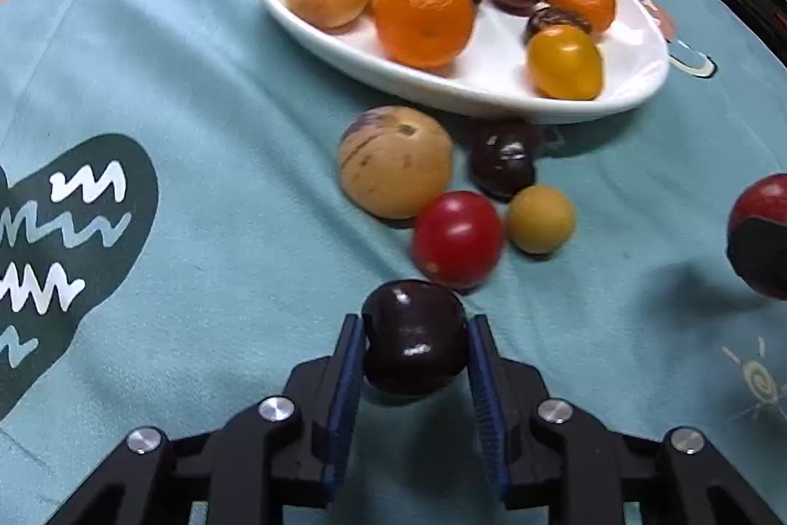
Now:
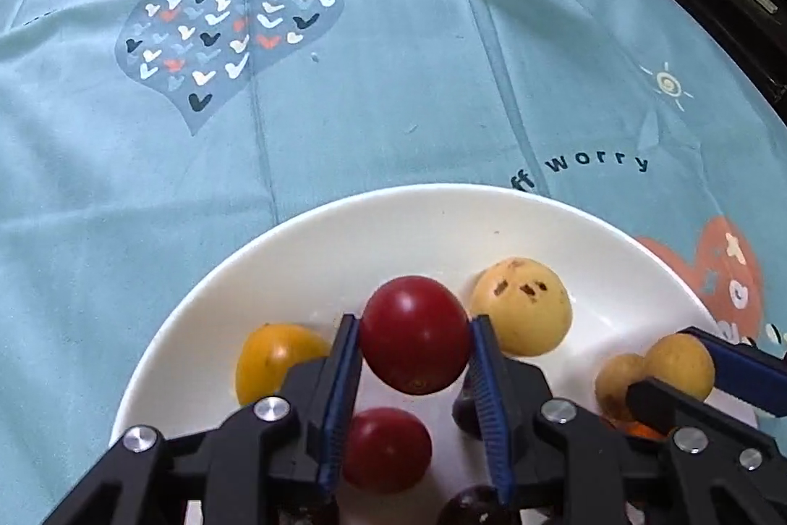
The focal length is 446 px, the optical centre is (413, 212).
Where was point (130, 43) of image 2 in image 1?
out of view
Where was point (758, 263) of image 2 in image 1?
[671, 18]
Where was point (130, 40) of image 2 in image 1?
out of view
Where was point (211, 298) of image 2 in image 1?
out of view
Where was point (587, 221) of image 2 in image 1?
out of view
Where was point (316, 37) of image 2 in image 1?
out of view
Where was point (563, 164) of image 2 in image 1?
out of view
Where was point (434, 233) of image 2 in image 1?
out of view
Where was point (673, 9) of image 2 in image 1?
out of view
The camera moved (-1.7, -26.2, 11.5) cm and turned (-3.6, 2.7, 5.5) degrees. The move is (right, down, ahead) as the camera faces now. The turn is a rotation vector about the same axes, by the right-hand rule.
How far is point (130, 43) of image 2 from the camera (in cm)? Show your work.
In image 1: out of view, so can't triangulate
Depth ~ 24.9 cm
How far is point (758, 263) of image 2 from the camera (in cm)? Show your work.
In image 1: (671, 18)
Lens distortion: too large to triangulate
Depth ~ 22.5 cm
